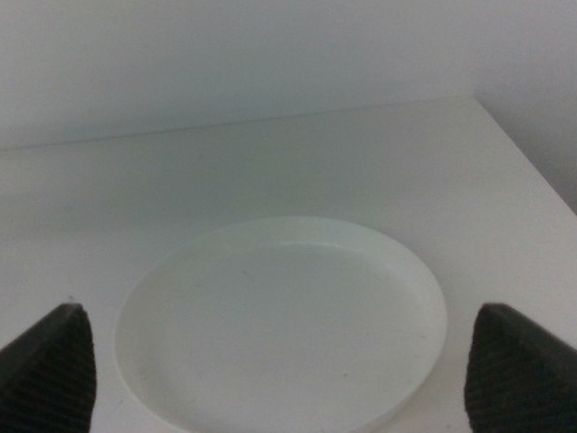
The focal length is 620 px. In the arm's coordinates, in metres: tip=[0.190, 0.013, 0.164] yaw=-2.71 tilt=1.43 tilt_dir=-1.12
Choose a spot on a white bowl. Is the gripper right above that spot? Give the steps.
White bowl: pixel (283, 321)
Spot straight below the gripper: below the image
Offset right in the image ≈ -0.002 m
Offset up in the image ≈ 0.194 m
Image right, in the arm's axes = (cos(yaw), sin(yaw)) = (cos(-2.71), sin(-2.71)) = (-0.908, -0.418)
Image up, in the arm's axes = (-sin(yaw), cos(yaw)) = (0.418, -0.908)
Move = offset right × image right + offset up × image up = -0.002 × (-0.908, -0.418) + 0.194 × (0.418, -0.908) = (0.083, -0.175) m
New position = tip + move = (0.190, 0.013) + (0.083, -0.175) = (0.273, -0.162) m
Distance to move = √(0.083² + (-0.175)²) = 0.194 m
Lined up (within 0.02 m)? 0.194 ≥ 0.02, so no
